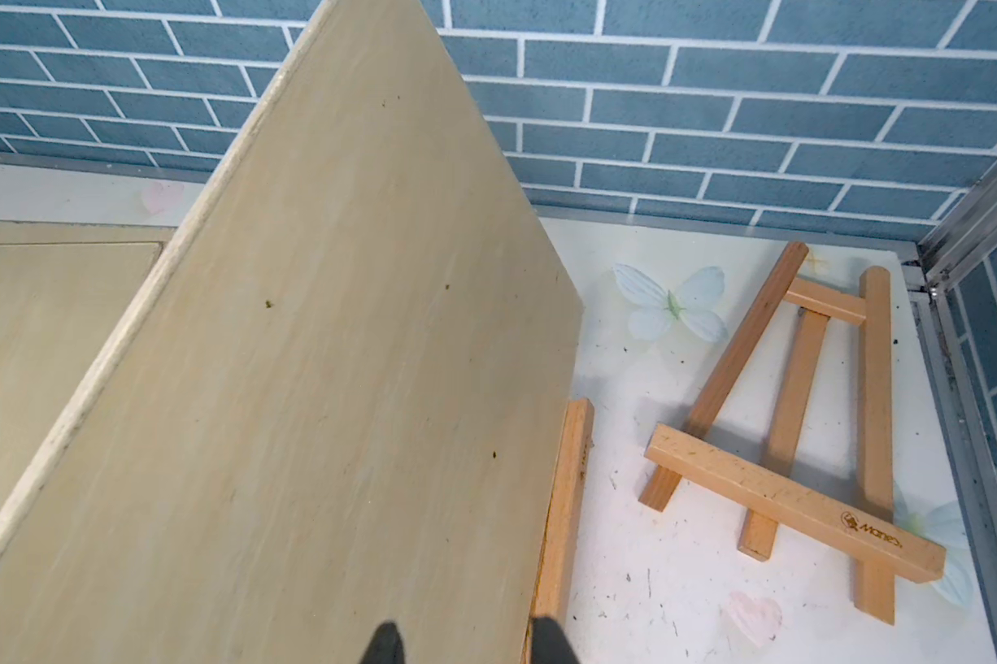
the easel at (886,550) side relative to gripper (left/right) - right
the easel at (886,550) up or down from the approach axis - down
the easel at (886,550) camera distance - 0.369 m
